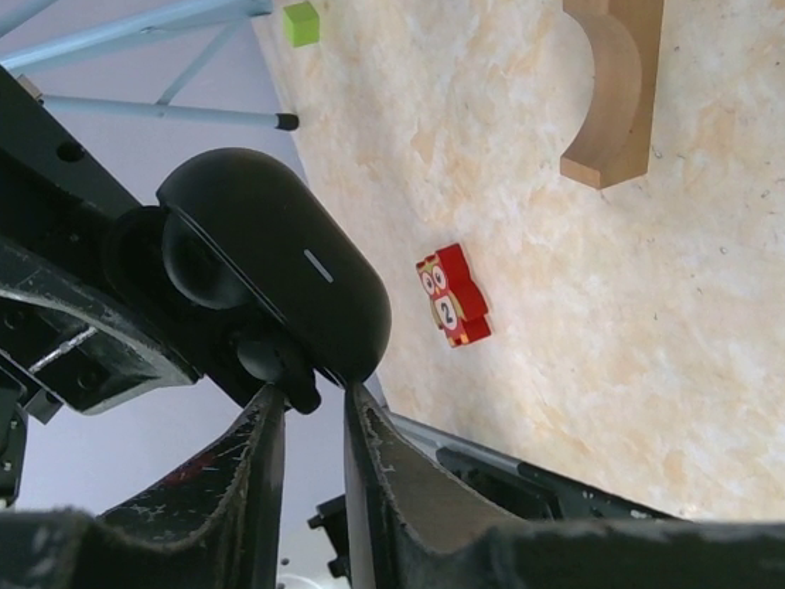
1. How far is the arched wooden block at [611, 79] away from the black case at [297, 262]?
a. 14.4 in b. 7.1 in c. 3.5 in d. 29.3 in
b. 7.1 in
